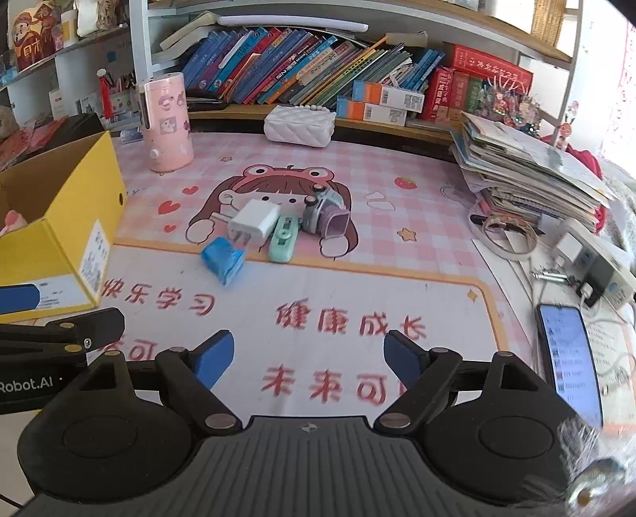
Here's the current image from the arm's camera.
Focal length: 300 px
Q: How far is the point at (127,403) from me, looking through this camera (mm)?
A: Roughly 53 mm from the viewpoint.
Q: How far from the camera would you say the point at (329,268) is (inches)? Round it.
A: It's 12 in away.
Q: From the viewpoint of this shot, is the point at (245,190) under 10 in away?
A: no
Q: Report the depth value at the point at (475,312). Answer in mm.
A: 269 mm or so.
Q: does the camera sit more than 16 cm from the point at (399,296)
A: yes
